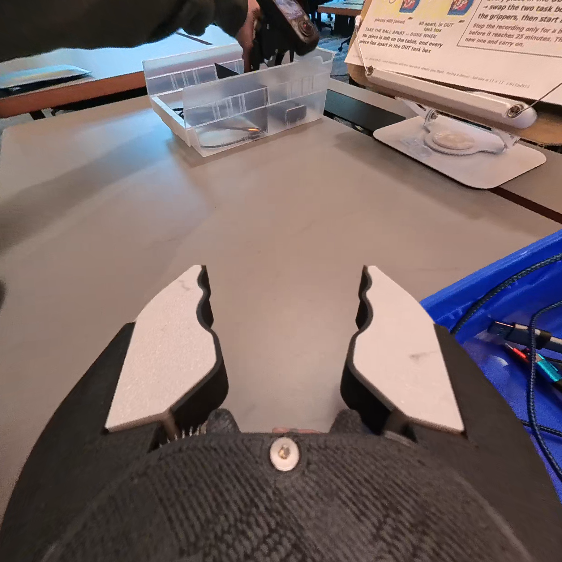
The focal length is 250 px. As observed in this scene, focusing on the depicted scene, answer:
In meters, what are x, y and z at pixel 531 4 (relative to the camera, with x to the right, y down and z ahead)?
(0.237, -0.261, 0.230)

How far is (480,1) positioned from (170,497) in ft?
1.484

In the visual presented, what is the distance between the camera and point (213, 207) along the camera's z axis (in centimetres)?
34.3

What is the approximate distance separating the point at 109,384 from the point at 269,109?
0.491 metres

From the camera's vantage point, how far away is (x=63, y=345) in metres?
0.228

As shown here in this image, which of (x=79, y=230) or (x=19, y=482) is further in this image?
(x=79, y=230)

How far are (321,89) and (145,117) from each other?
0.386 metres

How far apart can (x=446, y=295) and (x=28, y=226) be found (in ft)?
1.562

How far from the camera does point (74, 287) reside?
26.9 centimetres

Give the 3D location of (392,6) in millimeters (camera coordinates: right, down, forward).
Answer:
(142, -351, 315)

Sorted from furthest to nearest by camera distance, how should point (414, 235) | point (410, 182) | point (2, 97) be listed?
point (2, 97)
point (410, 182)
point (414, 235)

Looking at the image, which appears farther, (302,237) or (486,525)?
(302,237)

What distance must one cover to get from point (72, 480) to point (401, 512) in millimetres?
63

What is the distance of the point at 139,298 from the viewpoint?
0.255 metres

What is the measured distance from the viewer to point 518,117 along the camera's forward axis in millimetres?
242

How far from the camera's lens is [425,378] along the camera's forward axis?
0.069 m

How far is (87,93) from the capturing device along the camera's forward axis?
0.606m

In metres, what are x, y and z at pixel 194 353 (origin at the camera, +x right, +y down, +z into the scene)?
(-0.026, 0.022, 0.076)

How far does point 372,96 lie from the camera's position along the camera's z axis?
1.880ft

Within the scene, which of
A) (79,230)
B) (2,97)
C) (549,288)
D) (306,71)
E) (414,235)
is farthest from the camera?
(2,97)

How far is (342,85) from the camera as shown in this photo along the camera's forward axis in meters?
0.631

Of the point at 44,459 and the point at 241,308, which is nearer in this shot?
the point at 44,459

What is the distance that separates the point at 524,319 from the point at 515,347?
0.115ft
